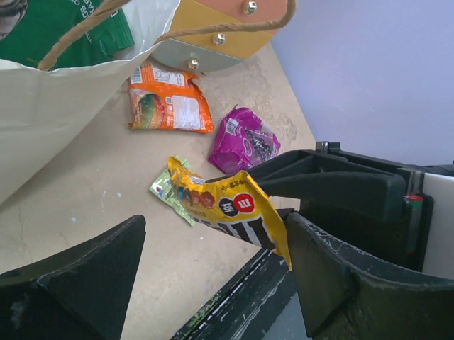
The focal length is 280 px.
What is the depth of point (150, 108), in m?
0.463
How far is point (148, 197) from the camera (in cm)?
45.1
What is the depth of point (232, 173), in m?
0.554
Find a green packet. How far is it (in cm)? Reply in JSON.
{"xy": [45, 23], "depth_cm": 23.5}
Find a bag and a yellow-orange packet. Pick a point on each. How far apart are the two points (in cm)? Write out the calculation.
Bag: at (47, 106), depth ≈ 14.9 cm
Yellow-orange packet: at (167, 102), depth ≈ 48.4 cm
Gap in the image plane ≈ 8.8 cm
Depth gap = 48.4 − 14.9 = 33.5 cm
Distance = √(gap in the image plane² + depth gap²) = √(8.8² + 33.5²) = 34.6 cm
